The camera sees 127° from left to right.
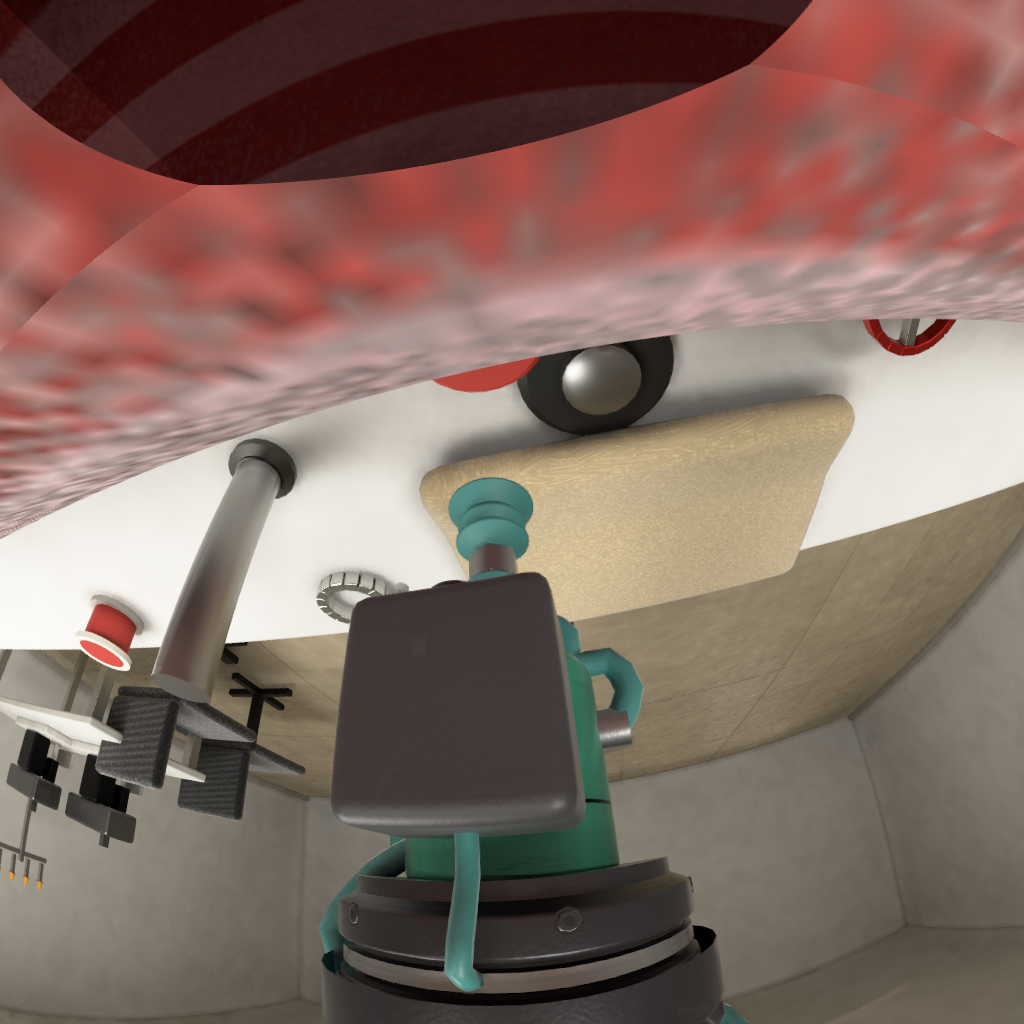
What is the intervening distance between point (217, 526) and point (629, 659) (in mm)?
2395

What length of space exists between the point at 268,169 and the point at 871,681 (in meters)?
5.737

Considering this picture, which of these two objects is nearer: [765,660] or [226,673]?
[226,673]

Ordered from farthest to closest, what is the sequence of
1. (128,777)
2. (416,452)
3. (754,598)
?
(754,598) → (128,777) → (416,452)

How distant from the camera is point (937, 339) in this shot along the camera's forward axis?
20.7 centimetres

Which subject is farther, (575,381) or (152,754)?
(152,754)

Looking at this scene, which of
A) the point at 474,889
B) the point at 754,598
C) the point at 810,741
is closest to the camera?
the point at 474,889

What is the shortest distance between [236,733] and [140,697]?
46.5cm

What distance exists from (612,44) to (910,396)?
1.205 ft

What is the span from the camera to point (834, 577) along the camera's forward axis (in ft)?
6.521

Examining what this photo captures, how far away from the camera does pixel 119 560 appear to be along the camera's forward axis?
38.3cm

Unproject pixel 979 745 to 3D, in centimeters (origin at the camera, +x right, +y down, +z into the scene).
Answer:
(434.1, 216.8, 229.4)

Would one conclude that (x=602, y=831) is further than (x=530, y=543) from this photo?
No

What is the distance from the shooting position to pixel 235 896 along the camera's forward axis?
3.420 m

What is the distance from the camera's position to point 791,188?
17 mm

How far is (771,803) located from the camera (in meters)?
4.395

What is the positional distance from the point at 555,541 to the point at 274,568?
0.883 feet

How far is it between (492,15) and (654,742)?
457.2cm

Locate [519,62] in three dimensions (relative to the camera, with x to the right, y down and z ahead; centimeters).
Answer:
(0.3, -19.9, 13.6)

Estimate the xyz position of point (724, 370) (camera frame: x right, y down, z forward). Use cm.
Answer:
(14.5, -9.6, 28.3)

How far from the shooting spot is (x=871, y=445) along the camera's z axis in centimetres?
33.5

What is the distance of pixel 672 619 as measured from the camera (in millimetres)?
2081

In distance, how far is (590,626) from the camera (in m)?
2.055
